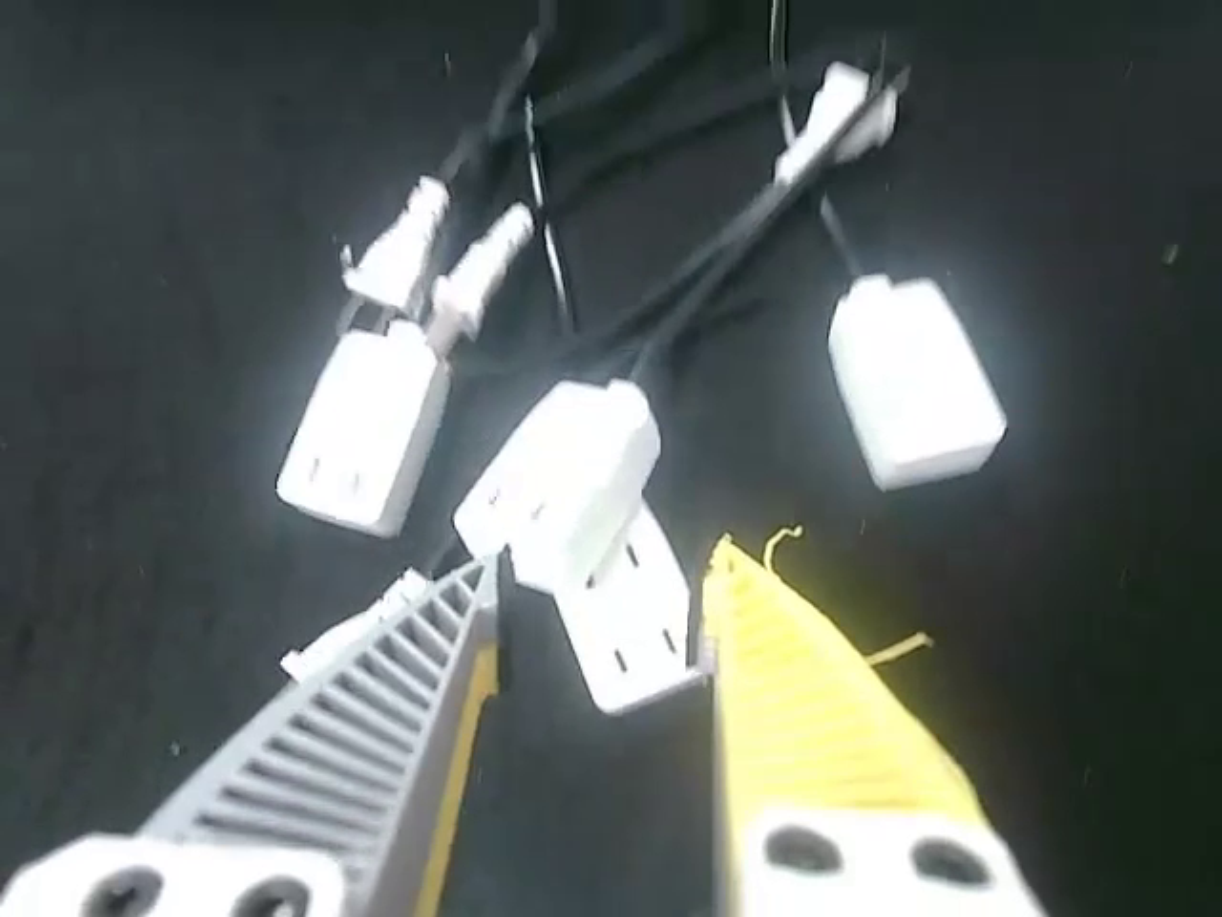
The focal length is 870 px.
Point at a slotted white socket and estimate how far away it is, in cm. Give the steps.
Location: (634, 619)
Endpoints: (565, 631), (686, 585)
Size in the image = sqrt((686 - 565)^2 + (631 - 585)^2) = 129 px
Real size ≈ 3.1 cm
Depth = focal length * real size / size in the image = 870 * 3.1 / 129 = 20.9 cm
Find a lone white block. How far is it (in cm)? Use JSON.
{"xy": [917, 383], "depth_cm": 22.0}
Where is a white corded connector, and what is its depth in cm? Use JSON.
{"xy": [564, 480], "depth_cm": 20.1}
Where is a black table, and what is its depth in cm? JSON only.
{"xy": [155, 230], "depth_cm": 29.2}
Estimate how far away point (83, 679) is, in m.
0.235
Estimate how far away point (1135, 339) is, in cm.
24.2
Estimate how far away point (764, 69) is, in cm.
29.4
